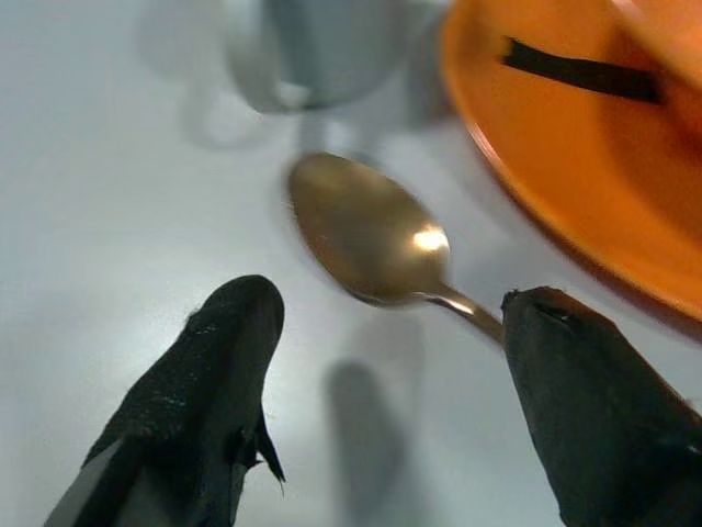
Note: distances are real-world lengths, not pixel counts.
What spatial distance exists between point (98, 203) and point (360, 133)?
4.09 inches

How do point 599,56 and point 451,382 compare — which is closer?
point 451,382

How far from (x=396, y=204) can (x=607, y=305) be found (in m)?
0.076

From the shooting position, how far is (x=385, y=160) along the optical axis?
0.548 ft

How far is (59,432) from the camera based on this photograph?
0.442 ft

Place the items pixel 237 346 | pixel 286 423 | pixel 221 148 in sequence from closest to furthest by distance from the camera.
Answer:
pixel 237 346, pixel 286 423, pixel 221 148

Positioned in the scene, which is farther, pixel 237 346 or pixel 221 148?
pixel 221 148

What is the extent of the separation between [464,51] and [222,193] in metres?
0.103

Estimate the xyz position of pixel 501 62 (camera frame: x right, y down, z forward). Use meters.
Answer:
(0.057, -0.079, 0.171)

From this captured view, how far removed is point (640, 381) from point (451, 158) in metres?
0.117

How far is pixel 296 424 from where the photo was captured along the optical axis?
131 millimetres

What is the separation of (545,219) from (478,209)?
0.023 meters

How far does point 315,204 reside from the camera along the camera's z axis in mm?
158

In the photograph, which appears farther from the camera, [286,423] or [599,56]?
[599,56]

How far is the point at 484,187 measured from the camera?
6.36 inches

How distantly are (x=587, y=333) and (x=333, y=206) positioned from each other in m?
0.100

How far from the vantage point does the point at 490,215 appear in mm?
157

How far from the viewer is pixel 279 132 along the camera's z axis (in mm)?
175

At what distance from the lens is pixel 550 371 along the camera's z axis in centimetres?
7.9

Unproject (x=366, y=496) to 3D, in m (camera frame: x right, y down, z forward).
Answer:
(0.004, 0.064, 0.126)

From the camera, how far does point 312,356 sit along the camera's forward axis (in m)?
0.139

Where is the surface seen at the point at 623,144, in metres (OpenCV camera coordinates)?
(0.100, -0.045, 0.165)

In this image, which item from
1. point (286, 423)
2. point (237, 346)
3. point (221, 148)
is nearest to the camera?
point (237, 346)
